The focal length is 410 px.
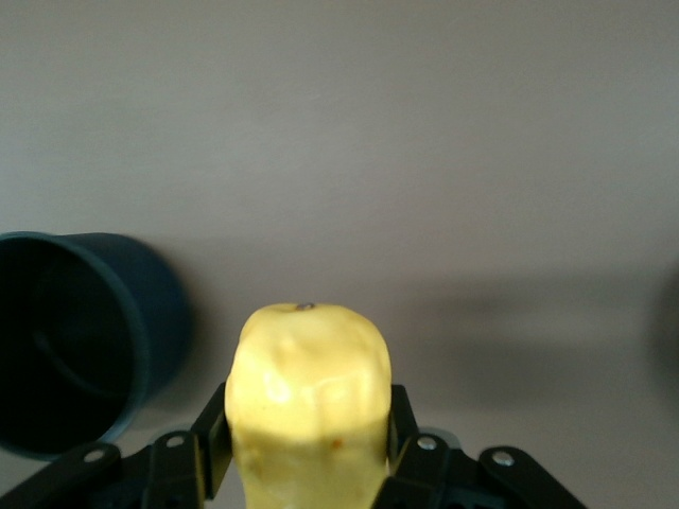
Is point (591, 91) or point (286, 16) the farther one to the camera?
point (286, 16)

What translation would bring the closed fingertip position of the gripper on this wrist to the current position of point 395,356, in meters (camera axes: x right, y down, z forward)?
(0.056, 0.026, 0.185)

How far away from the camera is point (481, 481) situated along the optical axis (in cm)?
10.5

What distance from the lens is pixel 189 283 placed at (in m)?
0.365

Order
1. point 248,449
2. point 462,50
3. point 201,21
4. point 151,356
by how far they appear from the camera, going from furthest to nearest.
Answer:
point 201,21 → point 462,50 → point 151,356 → point 248,449

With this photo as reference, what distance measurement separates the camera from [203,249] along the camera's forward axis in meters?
0.360

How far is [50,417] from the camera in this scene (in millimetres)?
334

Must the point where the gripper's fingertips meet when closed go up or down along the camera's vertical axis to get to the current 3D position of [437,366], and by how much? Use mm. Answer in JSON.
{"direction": "down", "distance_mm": 33}

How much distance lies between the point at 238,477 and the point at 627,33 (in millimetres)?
492

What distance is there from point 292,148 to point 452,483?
0.946 ft

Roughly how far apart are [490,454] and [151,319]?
26.2cm

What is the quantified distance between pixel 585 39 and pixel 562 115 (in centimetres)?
5.6

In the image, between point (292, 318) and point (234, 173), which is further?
point (234, 173)

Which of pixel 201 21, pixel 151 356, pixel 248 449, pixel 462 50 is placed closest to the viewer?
pixel 248 449

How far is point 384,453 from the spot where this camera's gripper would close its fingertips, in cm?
3.4

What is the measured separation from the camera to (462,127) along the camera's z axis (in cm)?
32.3

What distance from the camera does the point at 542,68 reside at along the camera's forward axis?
12.25 inches

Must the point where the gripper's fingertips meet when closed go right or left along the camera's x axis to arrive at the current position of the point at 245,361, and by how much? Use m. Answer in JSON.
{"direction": "left", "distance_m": 0.022}

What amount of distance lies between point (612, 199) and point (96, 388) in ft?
1.540

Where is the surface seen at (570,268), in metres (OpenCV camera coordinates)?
(0.181, 0.010, 0.324)

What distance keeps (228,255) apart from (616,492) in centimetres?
38.2

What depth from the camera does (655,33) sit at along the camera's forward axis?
29.9 centimetres

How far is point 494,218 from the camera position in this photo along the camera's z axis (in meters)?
0.327

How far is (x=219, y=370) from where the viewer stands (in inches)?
14.58

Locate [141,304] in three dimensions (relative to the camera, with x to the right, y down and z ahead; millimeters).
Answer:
(-144, 35, 293)

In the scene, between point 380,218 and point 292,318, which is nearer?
point 292,318

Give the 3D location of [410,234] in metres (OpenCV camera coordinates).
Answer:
(0.056, -0.017, 0.337)
